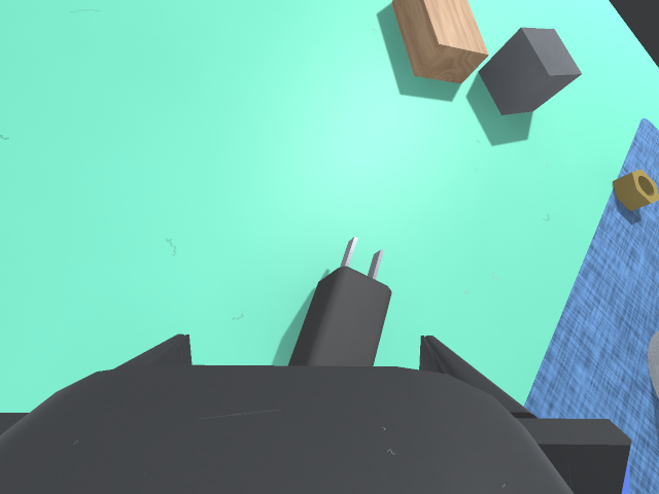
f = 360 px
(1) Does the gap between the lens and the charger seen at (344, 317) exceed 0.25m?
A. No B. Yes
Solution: A
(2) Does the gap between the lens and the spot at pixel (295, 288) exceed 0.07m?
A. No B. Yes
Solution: B
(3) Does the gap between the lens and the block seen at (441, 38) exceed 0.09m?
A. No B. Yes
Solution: B
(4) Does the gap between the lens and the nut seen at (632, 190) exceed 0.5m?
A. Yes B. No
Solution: B
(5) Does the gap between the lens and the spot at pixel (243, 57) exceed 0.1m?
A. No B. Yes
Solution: B
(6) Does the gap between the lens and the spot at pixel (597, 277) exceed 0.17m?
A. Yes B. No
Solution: A
